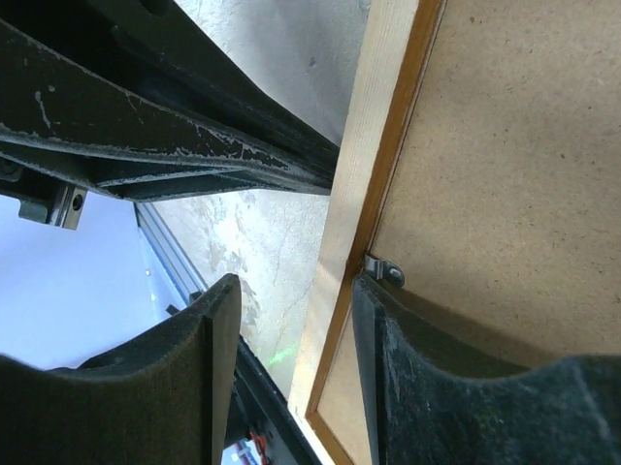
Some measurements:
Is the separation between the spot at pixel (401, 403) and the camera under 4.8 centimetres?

no

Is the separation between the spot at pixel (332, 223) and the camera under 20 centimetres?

yes

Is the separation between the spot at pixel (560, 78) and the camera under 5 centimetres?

no

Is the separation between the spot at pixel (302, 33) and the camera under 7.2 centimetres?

no

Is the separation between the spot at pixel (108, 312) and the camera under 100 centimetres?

yes

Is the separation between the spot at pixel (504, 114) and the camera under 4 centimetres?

no

